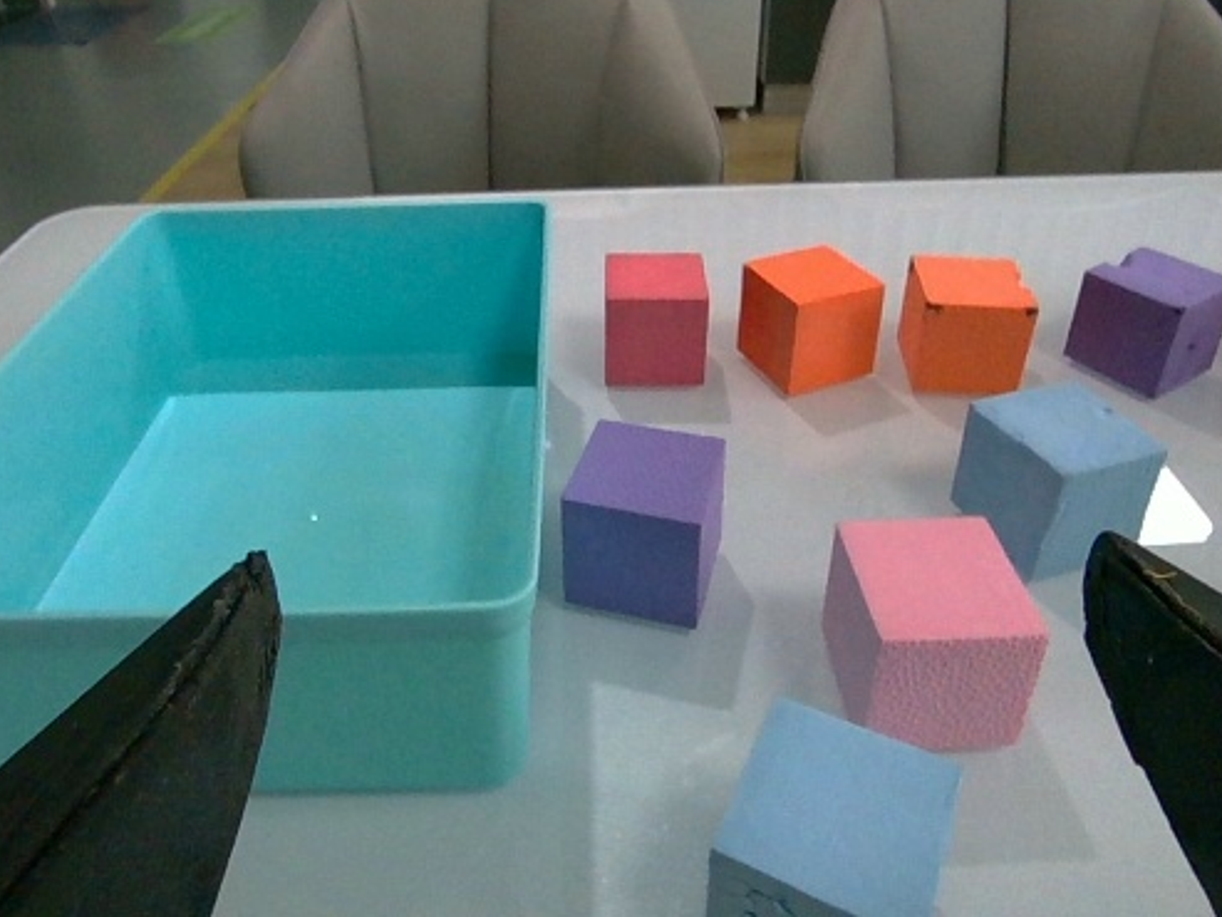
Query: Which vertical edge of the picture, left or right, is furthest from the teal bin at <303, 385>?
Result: right
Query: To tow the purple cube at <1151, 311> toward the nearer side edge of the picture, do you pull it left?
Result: no
